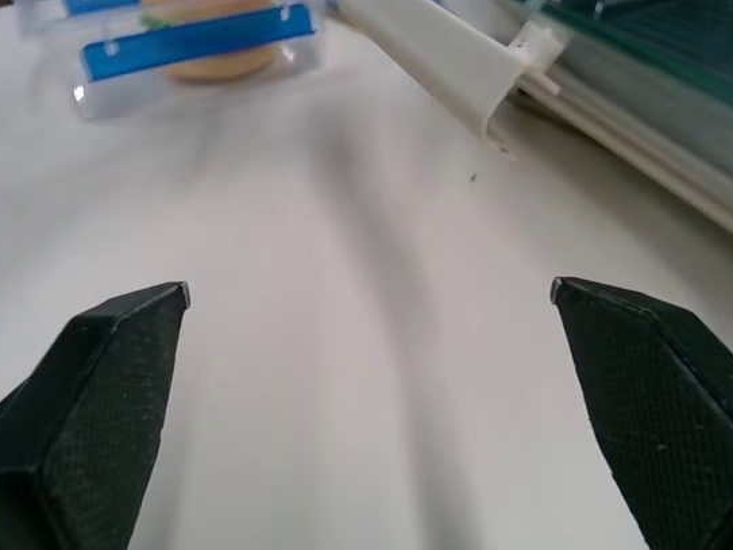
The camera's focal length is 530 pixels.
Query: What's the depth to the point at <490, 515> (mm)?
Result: 150mm.
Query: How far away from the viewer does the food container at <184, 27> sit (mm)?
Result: 327mm.
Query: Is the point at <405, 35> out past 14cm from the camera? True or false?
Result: True.
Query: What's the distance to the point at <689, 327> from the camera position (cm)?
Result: 7.4cm.
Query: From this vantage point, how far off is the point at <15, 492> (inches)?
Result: 2.1in.
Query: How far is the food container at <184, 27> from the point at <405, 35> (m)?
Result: 0.179m.
